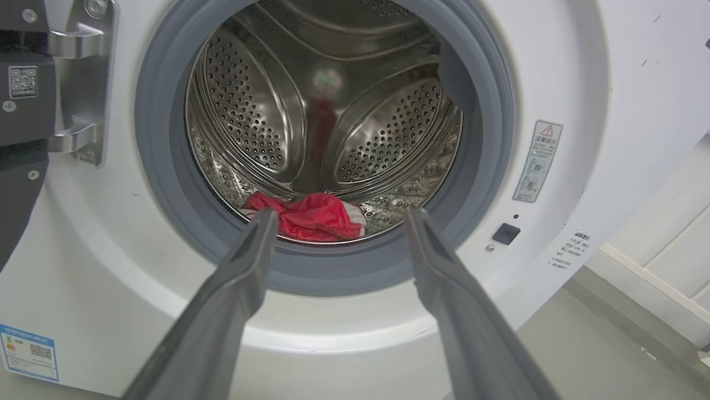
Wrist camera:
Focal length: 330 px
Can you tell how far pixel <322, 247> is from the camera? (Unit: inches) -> About 17.4 inches
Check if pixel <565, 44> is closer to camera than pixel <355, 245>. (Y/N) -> Y
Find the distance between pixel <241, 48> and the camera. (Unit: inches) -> About 23.8 inches
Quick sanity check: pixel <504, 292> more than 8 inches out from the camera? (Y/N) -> Y
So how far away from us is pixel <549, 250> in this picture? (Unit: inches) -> About 13.8 inches
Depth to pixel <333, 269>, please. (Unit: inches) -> About 15.6 inches
